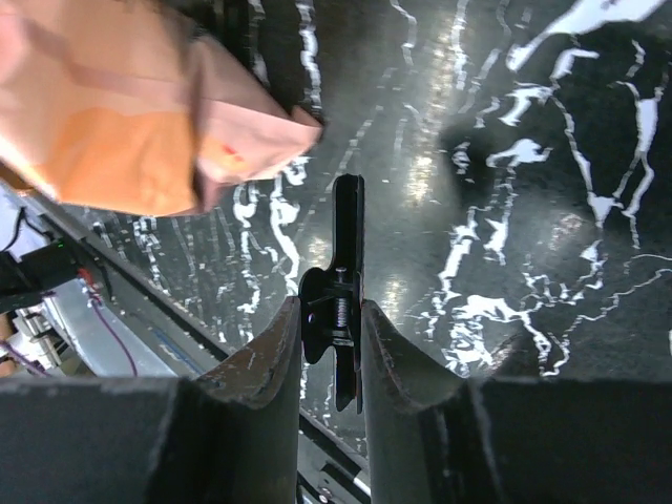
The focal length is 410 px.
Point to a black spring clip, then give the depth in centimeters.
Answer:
(348, 236), 15.5 centimeters

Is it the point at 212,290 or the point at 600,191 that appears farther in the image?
the point at 212,290

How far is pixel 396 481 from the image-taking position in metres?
0.069

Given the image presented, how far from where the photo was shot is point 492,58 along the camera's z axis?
0.500 feet

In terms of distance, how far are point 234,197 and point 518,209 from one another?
20.0cm

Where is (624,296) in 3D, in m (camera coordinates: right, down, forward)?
(0.112, 0.016, 0.160)

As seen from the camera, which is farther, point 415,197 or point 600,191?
point 415,197

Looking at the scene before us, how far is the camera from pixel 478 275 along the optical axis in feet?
0.650

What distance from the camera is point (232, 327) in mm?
401

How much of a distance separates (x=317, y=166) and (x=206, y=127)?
6.3cm

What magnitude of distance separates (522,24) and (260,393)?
0.148 meters

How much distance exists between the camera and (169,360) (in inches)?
22.37

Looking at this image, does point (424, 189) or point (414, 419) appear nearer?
point (414, 419)

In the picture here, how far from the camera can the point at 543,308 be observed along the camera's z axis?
18.4 cm

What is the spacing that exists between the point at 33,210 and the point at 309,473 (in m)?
0.651

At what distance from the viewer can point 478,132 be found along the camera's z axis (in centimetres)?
16.8

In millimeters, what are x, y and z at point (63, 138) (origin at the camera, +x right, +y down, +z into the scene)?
(-112, -48, 165)

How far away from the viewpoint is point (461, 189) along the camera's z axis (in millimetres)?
184
